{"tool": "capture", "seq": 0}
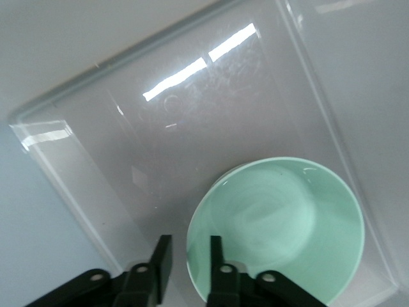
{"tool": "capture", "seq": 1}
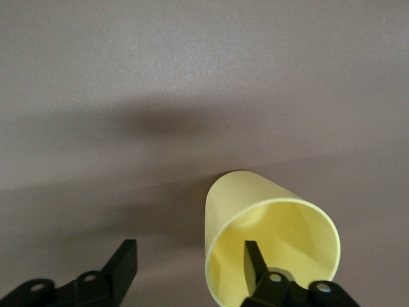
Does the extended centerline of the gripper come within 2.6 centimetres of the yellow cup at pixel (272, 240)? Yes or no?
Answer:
No.
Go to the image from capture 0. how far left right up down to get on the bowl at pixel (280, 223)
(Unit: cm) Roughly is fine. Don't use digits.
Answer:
Seven centimetres right, zero centimetres up.
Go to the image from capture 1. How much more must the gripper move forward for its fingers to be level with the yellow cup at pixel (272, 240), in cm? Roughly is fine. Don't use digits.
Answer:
Three centimetres.
